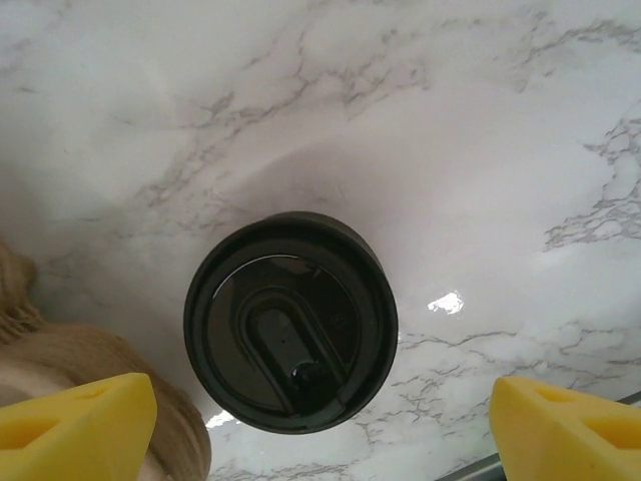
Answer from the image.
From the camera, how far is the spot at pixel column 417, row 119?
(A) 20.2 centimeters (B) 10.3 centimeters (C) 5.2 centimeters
A
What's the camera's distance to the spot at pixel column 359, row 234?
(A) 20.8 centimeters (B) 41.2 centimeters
A
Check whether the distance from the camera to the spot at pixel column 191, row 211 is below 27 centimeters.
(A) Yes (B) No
A
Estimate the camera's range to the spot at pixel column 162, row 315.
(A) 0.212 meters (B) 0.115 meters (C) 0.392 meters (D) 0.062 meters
A
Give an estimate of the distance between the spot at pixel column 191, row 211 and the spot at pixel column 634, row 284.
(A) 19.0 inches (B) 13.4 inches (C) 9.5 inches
C
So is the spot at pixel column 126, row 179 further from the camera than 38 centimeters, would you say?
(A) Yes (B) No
B
